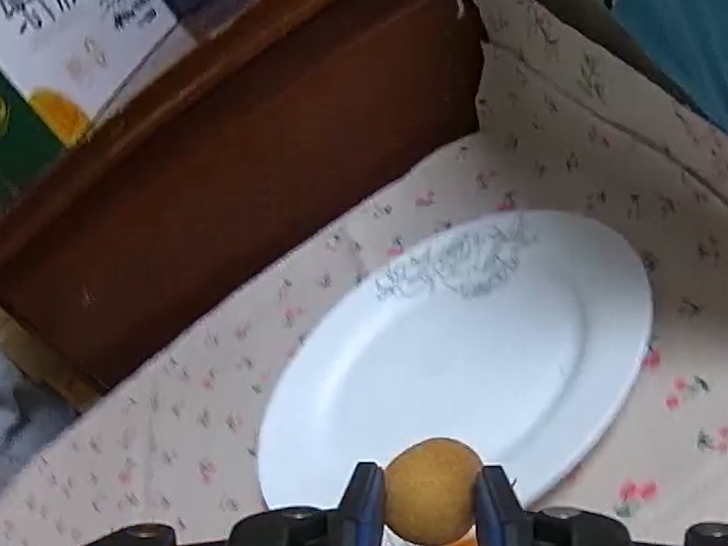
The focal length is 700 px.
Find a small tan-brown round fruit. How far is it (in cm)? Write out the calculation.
Pixel: (432, 501)
Edges: (420, 545), (437, 438)
Apparent size = √((437 − 420)² + (545 − 438)²) = 108 px
Actual size ≈ 2.4 cm
Depth = focal length × actual size / apparent size = 700 × 2.4 / 108 = 15.6 cm
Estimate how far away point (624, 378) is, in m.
0.25
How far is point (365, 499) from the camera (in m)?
0.12
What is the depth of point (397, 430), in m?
0.32
